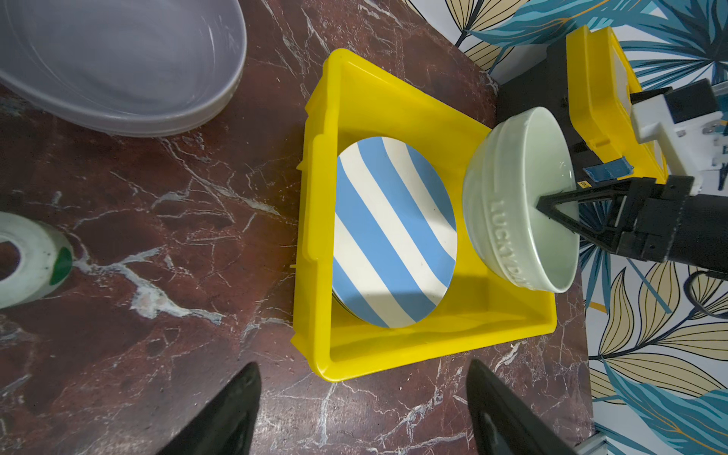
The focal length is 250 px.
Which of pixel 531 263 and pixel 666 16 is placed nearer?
pixel 531 263

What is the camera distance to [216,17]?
212 millimetres

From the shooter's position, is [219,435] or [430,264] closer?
[219,435]

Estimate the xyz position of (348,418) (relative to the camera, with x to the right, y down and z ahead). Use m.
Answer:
(-0.017, 0.197, 0.280)

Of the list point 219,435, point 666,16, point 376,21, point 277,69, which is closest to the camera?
point 219,435

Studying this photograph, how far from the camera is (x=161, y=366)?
202mm

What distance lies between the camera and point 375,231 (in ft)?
0.927

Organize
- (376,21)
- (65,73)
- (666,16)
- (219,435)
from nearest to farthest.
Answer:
(219,435), (65,73), (376,21), (666,16)

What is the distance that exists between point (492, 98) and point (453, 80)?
0.126 metres

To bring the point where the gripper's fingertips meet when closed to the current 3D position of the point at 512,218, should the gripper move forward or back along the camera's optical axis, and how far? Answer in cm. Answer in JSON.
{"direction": "forward", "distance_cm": 9.5}

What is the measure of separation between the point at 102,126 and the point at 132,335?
0.464 ft

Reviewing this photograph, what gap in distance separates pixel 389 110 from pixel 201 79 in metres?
0.179

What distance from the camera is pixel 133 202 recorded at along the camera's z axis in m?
0.205

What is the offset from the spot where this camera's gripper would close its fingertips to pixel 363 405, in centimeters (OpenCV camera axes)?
(0.0, 14.0, 19.8)

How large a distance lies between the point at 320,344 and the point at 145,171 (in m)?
0.196

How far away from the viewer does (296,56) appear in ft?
0.984

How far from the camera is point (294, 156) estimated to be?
283 mm

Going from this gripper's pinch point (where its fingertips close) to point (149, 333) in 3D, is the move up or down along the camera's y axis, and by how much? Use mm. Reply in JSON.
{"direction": "down", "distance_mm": 28}

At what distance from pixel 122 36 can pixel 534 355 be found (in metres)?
0.719

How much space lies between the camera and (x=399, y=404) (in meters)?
0.318

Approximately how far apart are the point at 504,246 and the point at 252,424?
19.3 centimetres

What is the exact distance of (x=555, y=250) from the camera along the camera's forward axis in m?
0.275

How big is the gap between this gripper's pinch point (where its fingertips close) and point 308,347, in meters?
0.098

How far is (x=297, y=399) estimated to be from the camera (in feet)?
0.834

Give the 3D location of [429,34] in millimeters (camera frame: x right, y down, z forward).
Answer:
(115, -313, 446)

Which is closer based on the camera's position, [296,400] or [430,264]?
[296,400]

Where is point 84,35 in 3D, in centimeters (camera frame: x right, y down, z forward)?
(-21.9, -14.0, 20.0)
